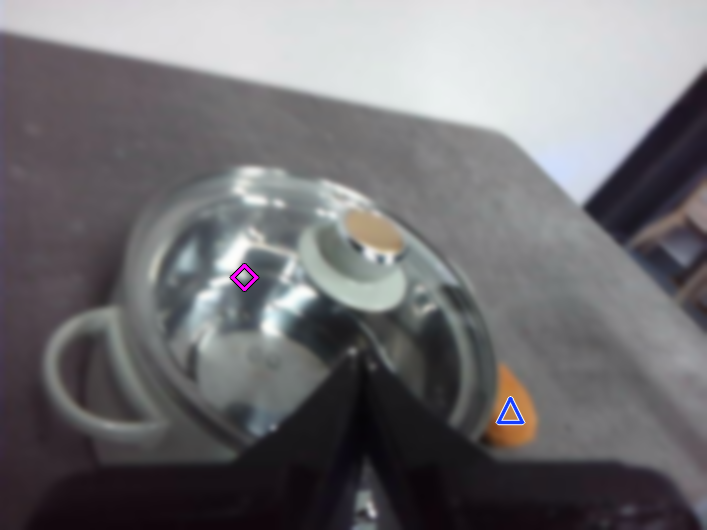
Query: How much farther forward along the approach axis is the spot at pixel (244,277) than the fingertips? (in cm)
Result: 24.5
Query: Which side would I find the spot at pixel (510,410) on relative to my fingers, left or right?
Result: right
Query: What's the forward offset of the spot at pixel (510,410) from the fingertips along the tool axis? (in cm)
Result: 28.2
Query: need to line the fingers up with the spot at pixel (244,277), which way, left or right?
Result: left
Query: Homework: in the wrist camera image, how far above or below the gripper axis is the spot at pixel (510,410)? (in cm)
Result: 22.2 down
